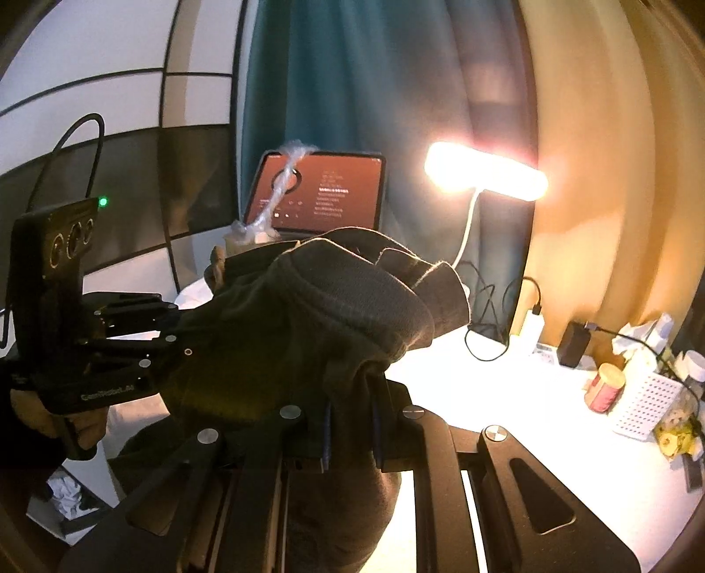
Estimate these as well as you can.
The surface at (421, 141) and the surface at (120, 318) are 0.45 metres apart.
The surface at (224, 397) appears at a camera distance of 0.12 metres.
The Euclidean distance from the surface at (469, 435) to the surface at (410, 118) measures 0.45 metres.
